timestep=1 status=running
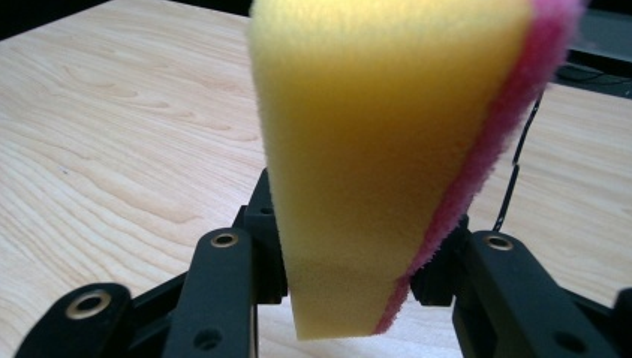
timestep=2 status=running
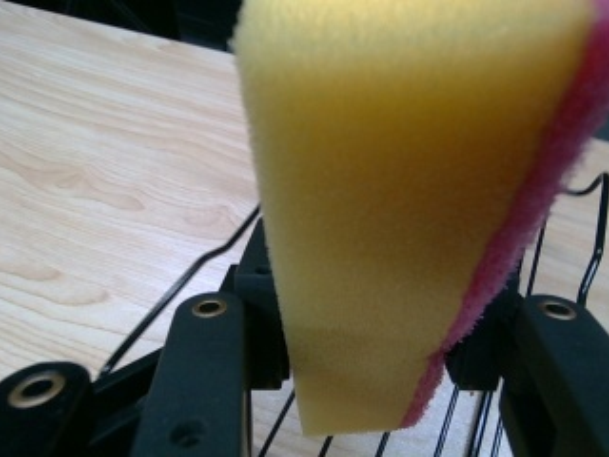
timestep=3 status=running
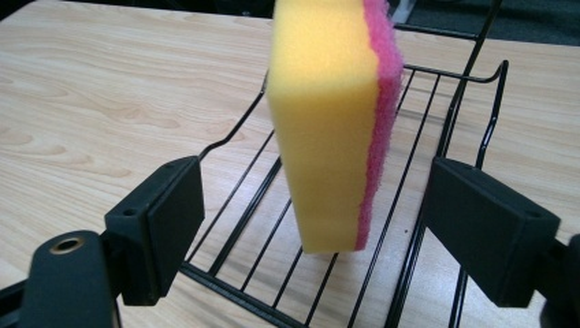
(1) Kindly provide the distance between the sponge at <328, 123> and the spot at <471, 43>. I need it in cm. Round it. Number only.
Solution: 28
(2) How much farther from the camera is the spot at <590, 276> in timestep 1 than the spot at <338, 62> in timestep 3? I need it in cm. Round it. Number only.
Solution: 14
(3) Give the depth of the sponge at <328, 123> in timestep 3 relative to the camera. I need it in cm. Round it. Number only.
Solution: 7
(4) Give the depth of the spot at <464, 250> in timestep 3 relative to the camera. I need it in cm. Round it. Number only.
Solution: 8
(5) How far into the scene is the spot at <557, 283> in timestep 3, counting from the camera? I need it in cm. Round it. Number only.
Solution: 6
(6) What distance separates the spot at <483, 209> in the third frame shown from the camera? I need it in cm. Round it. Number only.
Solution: 8
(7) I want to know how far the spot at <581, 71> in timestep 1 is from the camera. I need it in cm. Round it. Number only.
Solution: 161
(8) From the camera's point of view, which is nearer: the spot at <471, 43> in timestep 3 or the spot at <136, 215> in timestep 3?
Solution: spot at <136, 215> in timestep 3
